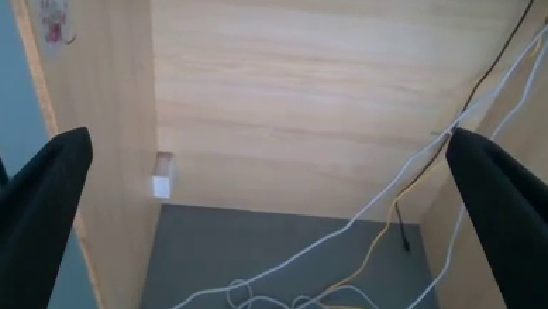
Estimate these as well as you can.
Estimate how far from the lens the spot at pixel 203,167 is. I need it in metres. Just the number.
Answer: 1.148
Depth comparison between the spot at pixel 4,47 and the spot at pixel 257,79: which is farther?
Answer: spot at pixel 4,47
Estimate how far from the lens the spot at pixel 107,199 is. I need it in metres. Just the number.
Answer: 0.666
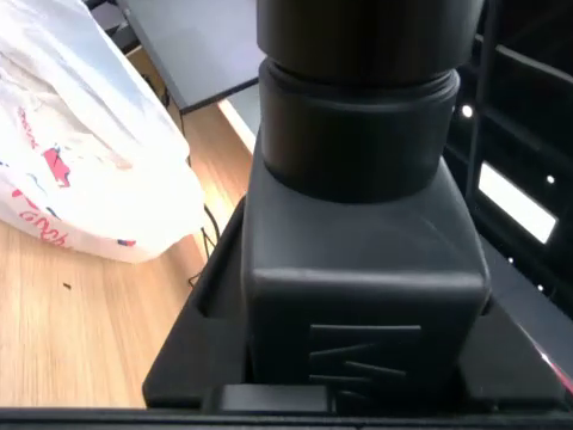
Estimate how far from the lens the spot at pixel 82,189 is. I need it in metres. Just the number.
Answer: 0.349
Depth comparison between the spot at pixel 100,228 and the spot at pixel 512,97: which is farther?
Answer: spot at pixel 512,97
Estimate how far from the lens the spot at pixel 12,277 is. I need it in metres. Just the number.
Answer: 0.214
